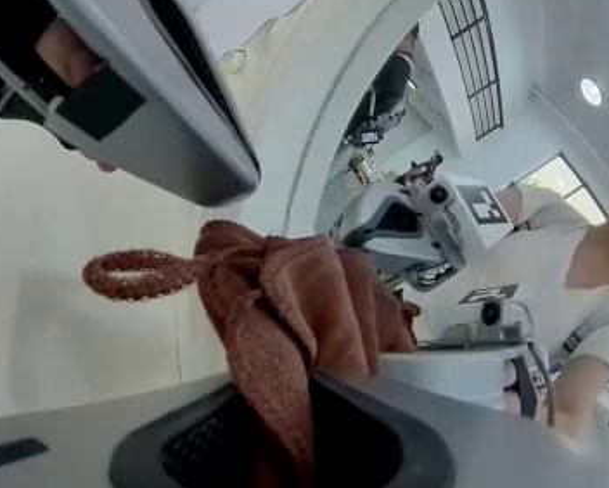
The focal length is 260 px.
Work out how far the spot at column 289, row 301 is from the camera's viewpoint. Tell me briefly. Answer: The spot at column 289, row 301 is at a depth of 0.101 m.
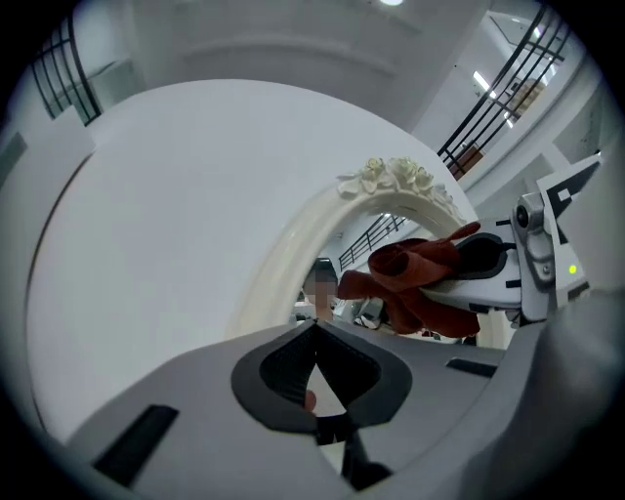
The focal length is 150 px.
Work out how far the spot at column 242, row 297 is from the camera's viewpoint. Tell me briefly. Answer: The spot at column 242, row 297 is at a depth of 0.111 m.
